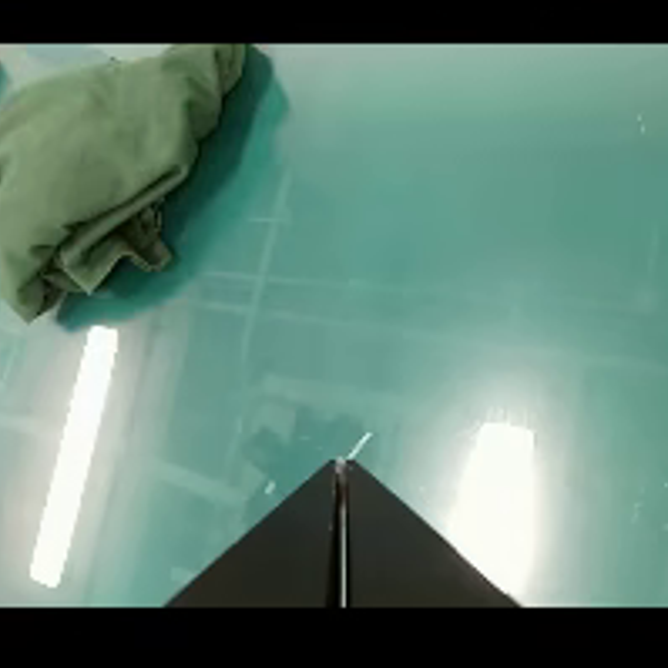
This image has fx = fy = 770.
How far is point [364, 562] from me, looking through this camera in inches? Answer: approximately 4.9 inches
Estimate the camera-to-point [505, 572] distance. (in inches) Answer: approximately 13.8 inches
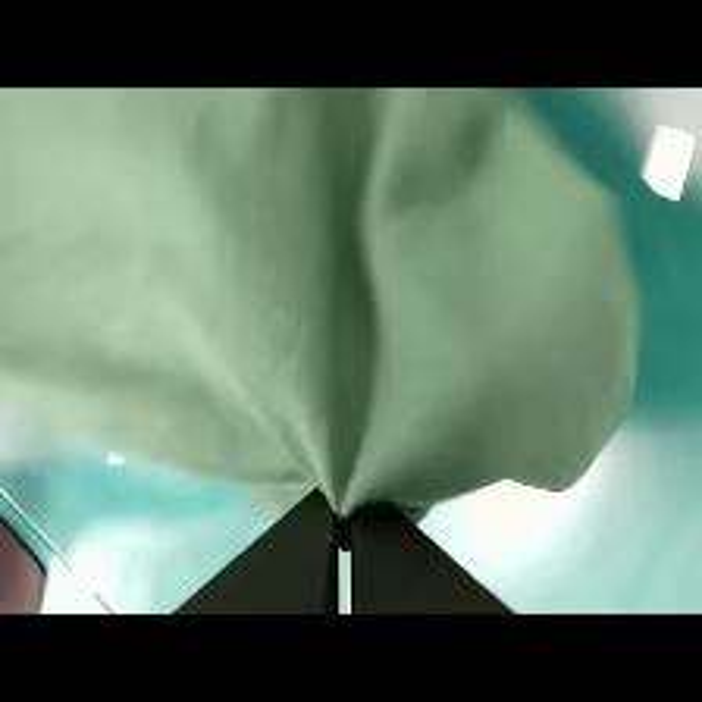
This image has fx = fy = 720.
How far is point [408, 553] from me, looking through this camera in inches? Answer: approximately 4.9 inches
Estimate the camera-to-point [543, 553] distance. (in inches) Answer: approximately 10.2 inches
